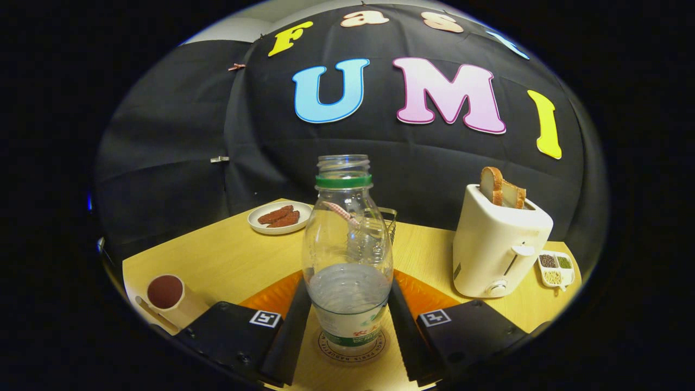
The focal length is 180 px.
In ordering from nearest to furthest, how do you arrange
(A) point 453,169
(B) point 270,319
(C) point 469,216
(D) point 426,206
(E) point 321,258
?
(B) point 270,319 < (E) point 321,258 < (C) point 469,216 < (A) point 453,169 < (D) point 426,206

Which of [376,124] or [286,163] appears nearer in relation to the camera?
[376,124]

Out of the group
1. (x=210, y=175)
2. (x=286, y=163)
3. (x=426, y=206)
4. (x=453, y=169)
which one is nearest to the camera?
(x=453, y=169)

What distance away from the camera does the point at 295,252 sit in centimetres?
36.9

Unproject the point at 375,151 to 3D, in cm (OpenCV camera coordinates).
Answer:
(7.2, -18.1, 53.0)

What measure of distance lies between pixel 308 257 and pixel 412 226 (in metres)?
0.462

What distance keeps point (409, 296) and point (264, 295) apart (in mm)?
95

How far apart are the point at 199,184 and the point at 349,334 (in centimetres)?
115.4

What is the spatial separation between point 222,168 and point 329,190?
3.800ft

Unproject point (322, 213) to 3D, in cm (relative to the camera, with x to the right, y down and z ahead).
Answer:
(-1.6, 0.7, 9.8)

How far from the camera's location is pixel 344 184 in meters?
0.093

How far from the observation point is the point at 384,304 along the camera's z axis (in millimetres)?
102

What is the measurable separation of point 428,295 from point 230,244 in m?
0.487

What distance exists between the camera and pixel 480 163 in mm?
406

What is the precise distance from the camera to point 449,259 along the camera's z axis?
0.327 metres

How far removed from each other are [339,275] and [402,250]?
1.065ft

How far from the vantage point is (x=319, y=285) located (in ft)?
0.316

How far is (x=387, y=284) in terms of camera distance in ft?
0.337

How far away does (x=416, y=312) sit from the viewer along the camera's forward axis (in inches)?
3.02

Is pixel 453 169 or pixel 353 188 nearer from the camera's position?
pixel 353 188

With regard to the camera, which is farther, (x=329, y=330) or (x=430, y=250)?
(x=430, y=250)

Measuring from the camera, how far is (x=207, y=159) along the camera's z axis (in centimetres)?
78.1

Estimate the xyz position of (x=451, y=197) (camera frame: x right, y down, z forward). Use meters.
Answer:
(0.297, -0.018, 0.475)
